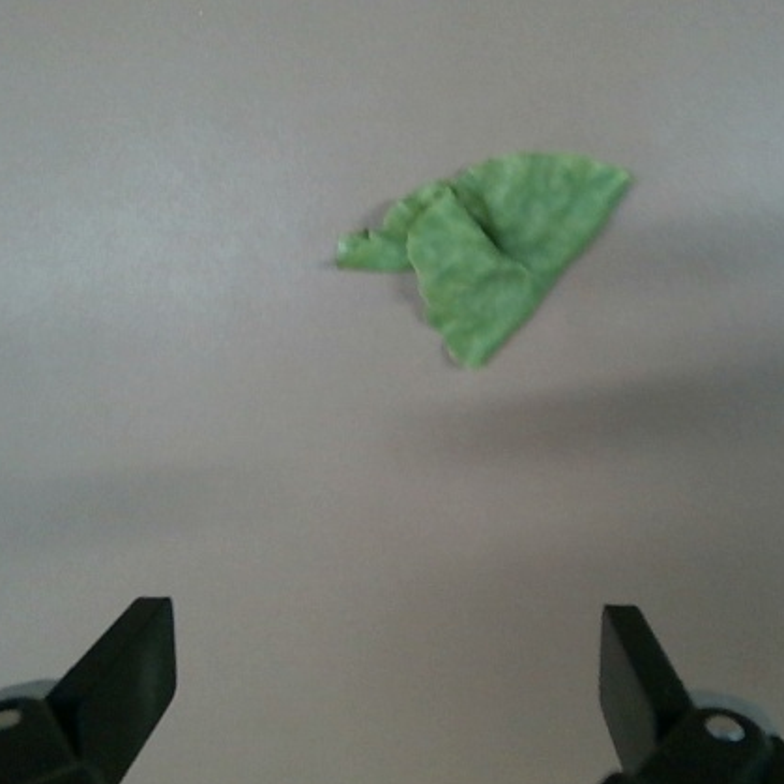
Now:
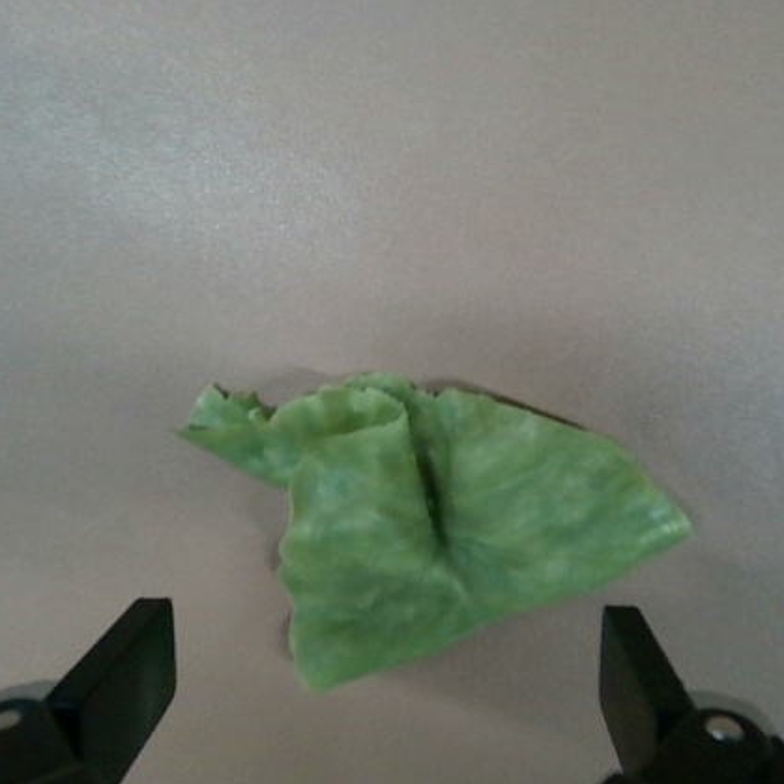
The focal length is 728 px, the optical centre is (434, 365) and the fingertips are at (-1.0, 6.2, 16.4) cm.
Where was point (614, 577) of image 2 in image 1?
[601, 220]
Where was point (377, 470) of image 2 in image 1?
[449, 223]
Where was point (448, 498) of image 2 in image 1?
[494, 226]
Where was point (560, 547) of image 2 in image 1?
[564, 219]
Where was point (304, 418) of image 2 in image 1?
[399, 215]
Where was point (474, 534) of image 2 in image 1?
[517, 238]
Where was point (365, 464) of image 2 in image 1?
[442, 224]
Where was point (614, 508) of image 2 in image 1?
[583, 185]
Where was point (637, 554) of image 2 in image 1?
[606, 202]
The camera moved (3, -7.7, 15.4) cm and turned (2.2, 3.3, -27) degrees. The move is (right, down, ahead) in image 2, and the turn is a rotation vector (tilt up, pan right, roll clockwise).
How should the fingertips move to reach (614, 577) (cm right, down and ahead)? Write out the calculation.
Same point in image 1: (601, 220)
Lens distortion: small
With the camera's turn undone = (601, 220) rotated by (-2.2, -3.3, 27) degrees = (598, 330)
Parallax in y = 330 - 577 = -247 px
Pixels from centre = 330 - 365 = -35 px
Depth = (focal length * move down - pixels from centre * move ahead) / parallax = (728 * (-7.7) - (-35) * 15.4) / (-247) = (-5605.6 - (-539)) / (-247) = -5066.6 / (-247) = 20.5 cm
Right of the camera = (x - centre x) * depth / focal length = (614 - 434) * 20.5 / 728 = 5.1 cm
Down from the camera = (y - centre y) * depth / focal length = (577 - 365) * 20.5 / 728 = 6.0 cm
From the fingertips = (right, down, depth) - fingertips = (5.1, 6.0, 20.5) - (-1.0, 6.2, 16.4) = (6.1, -0.2, 4.1) cm
Between the fingers? no
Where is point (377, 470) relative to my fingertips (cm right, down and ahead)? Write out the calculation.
Same point in image 1: (449, 223)
Lens distortion: small
With the camera's turn undone = (449, 223) rotated by (-2.2, -3.3, 27) degrees = (465, 263)
Parallax in y = 263 - 470 = -207 px
Pixels from centre = 263 - 365 = -102 px
Depth = (focal length * move down - pixels from centre * move ahead) / parallax = (728 * (-7.7) - (-102) * 15.4) / (-207) = (-5605.6 - (-1570.8)) / (-207) = -4034.8 / (-207) = 19.5 cm
Right of the camera = (x - centre x) * depth / focal length = (377 - 434) * 19.5 / 728 = -1.5 cm
Down from the camera = (y - centre y) * depth / focal length = (470 - 365) * 19.5 / 728 = 2.8 cm
From the fingertips = (right, down, depth) - fingertips = (-1.5, 2.8, 19.5) - (-1.0, 6.2, 16.4) = (-0.5, -3.4, 3.1) cm
Between the fingers? no
